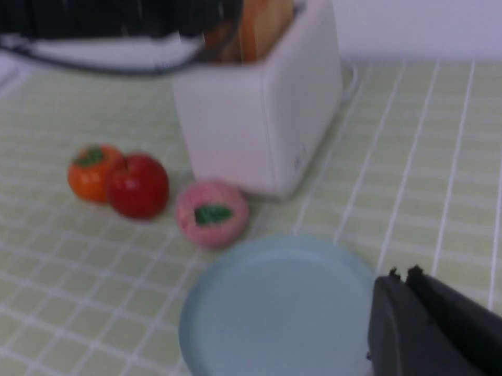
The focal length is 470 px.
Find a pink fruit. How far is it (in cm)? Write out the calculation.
Location: (210, 207)
Opposite edges: (178, 197), (243, 229)
Apparent span = √((243 - 178)² + (229 - 197)²) = 72 px
True span ≈ 7.7 cm
Distance from the camera = focal length · true span / apparent span = 470 · 7.7 / 72 = 50.3 cm
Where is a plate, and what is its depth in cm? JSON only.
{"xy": [276, 314], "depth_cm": 42.5}
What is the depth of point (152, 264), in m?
0.512
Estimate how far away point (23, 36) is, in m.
0.343
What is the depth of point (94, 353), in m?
0.445
